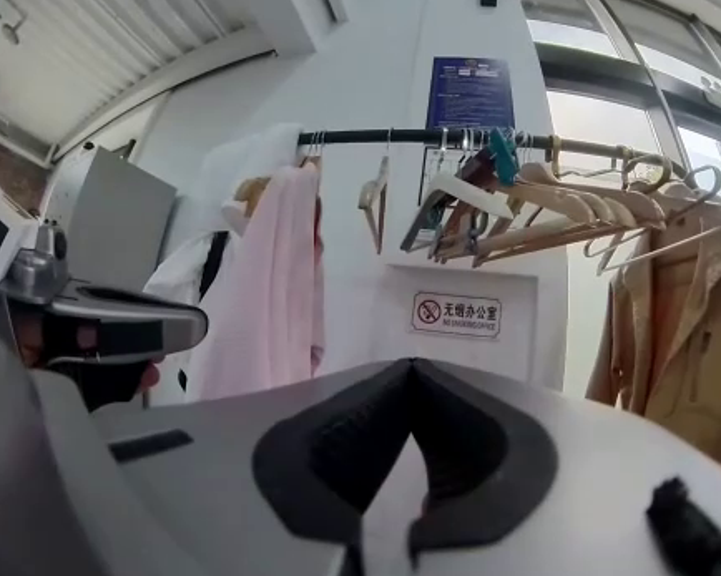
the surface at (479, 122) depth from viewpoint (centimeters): 63.5
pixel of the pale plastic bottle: not in the image
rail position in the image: (374, 138)
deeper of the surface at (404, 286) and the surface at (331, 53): surface at (331, 53)
